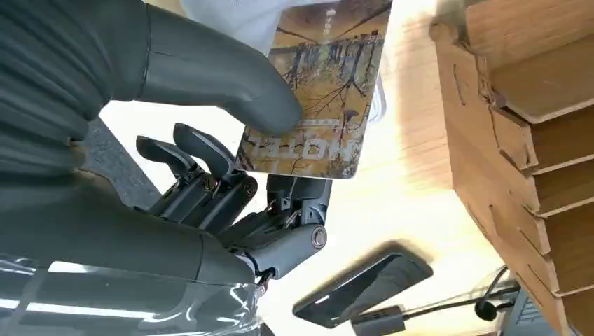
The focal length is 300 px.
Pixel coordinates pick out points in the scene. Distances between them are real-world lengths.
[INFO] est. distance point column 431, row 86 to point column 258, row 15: 143 mm
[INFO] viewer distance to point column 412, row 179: 300 mm
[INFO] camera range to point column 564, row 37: 192 mm
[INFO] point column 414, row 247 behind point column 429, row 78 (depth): 140 mm
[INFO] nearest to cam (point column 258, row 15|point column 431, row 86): point column 258, row 15
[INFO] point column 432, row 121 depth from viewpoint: 259 mm
